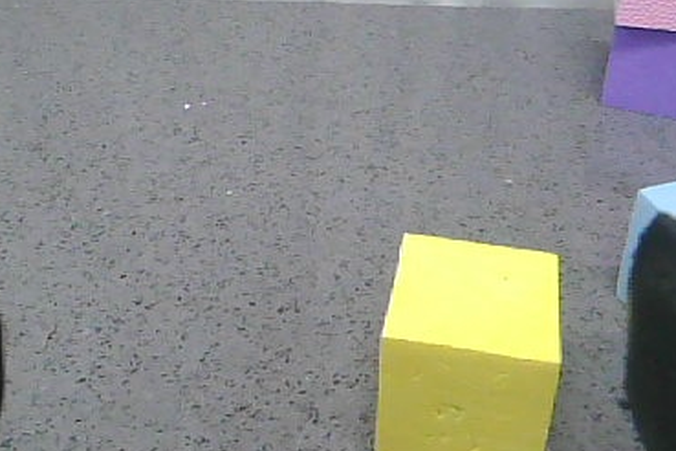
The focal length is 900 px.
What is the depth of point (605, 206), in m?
0.48
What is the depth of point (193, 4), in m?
0.72
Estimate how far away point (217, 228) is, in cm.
46.0
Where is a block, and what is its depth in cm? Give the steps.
Location: (471, 341)
Opposite edges: (381, 343), (559, 373)
Apparent size = sqrt((559 - 381)^2 + (373 - 343)^2) = 181 px
Physical size: about 5.9 cm
Depth = focal length * physical size / apparent size = 900 * 5.9 / 181 = 29.3 cm
